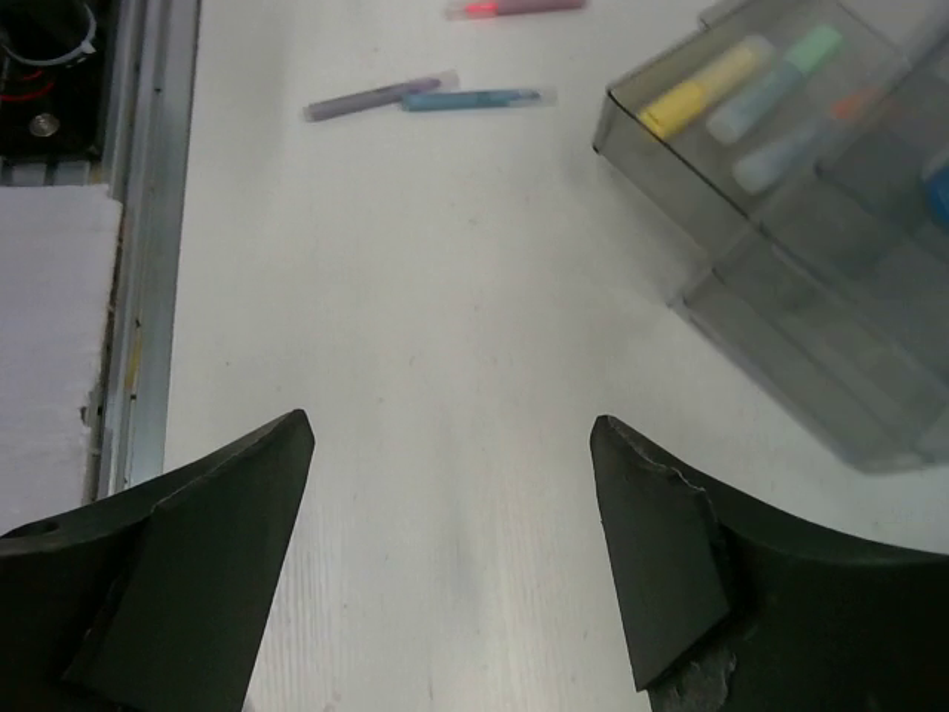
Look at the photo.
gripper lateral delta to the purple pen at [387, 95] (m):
0.062 to the left
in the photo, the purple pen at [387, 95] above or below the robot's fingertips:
above
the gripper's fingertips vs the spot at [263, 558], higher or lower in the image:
higher
